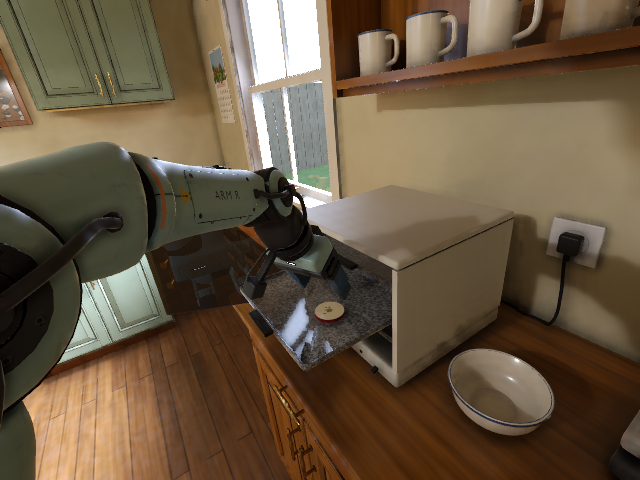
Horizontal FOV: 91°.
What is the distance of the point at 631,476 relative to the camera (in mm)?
402

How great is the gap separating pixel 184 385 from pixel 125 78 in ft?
5.842

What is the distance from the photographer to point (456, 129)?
29.80 inches

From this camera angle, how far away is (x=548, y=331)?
0.674 meters

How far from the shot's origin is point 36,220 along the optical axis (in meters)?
0.136

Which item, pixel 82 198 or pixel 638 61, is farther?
pixel 638 61

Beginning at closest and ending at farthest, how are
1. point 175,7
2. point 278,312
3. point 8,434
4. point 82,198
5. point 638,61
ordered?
point 8,434, point 82,198, point 638,61, point 278,312, point 175,7

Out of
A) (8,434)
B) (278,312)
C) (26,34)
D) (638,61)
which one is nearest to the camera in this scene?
(8,434)

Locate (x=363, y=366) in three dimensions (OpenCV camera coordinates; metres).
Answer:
(0.088, 0.256, 0.634)

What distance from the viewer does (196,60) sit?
221.9 centimetres

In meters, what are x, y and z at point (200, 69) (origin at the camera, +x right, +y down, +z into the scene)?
(-0.856, -1.222, 2.248)

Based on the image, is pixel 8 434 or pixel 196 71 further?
pixel 196 71

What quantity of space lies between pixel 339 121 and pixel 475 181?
1.838 feet

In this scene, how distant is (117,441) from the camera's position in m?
1.463

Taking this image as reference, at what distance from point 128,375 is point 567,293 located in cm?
213.0

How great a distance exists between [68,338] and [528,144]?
76.6 centimetres

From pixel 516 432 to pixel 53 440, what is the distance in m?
1.995

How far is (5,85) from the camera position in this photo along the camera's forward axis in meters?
1.757

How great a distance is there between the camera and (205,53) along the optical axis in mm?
2151

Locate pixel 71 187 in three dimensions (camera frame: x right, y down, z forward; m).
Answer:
(-0.122, -0.026, 0.154)

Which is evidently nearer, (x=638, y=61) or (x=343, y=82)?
(x=638, y=61)

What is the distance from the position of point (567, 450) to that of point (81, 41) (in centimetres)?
245.0

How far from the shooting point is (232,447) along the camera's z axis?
1385mm
